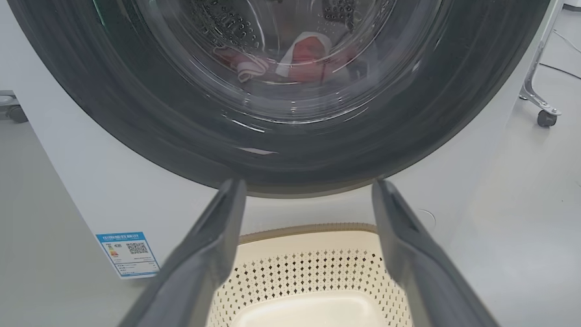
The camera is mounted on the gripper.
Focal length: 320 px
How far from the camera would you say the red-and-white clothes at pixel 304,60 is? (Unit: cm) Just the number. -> 38.8
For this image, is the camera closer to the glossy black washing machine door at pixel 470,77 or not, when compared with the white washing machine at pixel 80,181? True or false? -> True
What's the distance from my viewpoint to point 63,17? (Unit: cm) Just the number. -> 24.3
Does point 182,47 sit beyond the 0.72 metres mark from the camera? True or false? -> False
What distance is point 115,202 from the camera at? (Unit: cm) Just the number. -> 40.2
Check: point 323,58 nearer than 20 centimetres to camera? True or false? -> False
